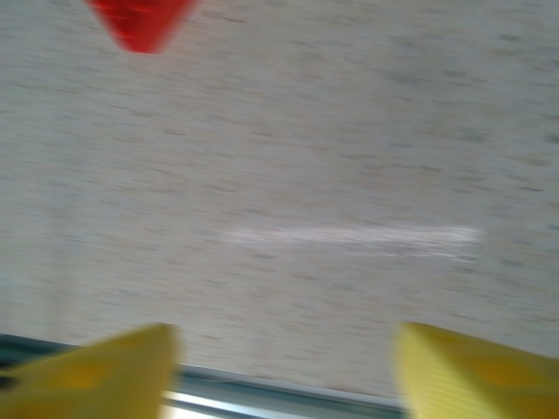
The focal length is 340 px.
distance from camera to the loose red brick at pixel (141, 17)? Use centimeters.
Roughly 15.6 cm.
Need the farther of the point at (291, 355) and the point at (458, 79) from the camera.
It would be the point at (291, 355).
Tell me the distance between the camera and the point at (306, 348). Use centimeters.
Roughly 21.8 cm.
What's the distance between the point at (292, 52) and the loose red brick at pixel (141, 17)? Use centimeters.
Straight line: 7.1 cm.
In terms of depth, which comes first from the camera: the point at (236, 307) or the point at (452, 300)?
The point at (452, 300) is the nearer one.
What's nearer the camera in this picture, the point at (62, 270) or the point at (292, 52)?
the point at (292, 52)
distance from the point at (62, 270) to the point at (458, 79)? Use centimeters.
~30.6 cm
